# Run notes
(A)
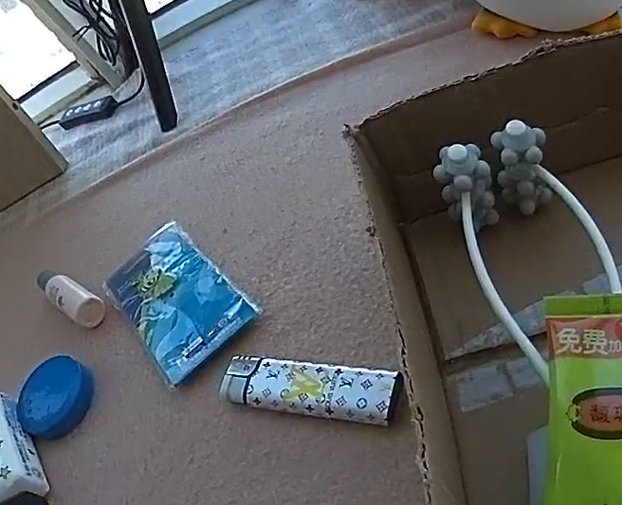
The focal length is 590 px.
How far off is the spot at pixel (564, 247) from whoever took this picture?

240 mm or so.

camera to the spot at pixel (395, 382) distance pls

Looks like 230 mm.

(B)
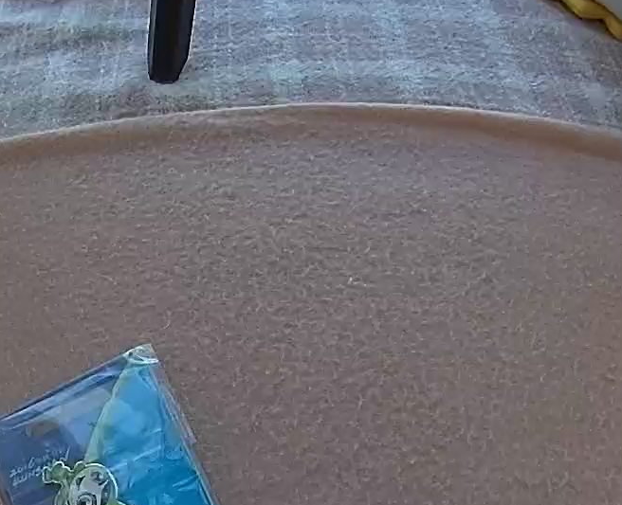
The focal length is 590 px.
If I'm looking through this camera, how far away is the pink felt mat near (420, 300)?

The pink felt mat near (420, 300) sits about 180 mm away.

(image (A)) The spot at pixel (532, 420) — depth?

203 mm or so.

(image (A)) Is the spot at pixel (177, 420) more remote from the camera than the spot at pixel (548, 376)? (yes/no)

yes

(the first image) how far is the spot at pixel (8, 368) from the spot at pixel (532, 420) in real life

Best guess: 321 mm.

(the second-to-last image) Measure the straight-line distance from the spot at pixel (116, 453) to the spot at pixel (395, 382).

Looks like 145 mm.

